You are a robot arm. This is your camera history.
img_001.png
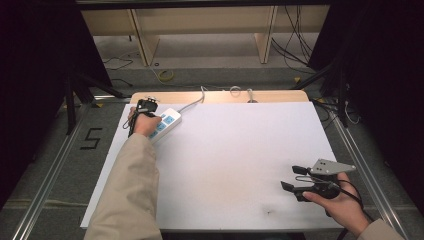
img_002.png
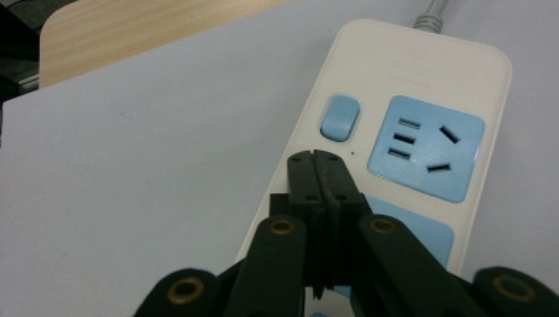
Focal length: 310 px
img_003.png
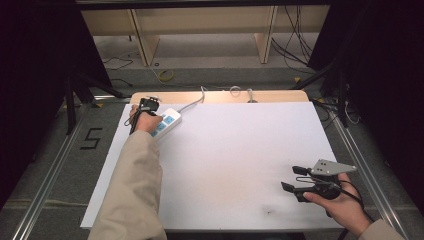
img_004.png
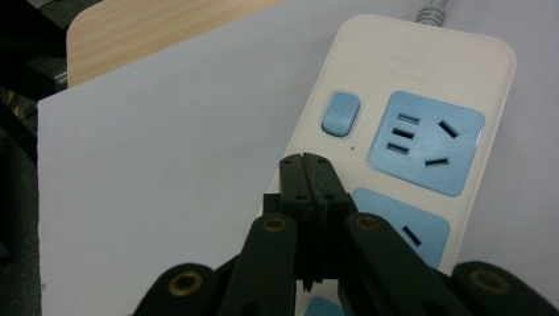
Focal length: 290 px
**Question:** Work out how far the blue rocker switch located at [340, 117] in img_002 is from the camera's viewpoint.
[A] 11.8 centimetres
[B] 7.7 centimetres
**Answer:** A

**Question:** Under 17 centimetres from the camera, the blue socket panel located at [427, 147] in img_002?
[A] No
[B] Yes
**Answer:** B

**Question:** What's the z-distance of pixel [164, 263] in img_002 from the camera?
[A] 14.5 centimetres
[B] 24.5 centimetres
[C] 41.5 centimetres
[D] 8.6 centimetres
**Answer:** A

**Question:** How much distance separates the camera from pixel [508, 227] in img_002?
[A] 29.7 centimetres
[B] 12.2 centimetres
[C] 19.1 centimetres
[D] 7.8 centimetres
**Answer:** B

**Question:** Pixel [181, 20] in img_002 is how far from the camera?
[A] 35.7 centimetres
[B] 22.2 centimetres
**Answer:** B

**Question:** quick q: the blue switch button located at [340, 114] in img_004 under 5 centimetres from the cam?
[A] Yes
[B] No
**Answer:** B

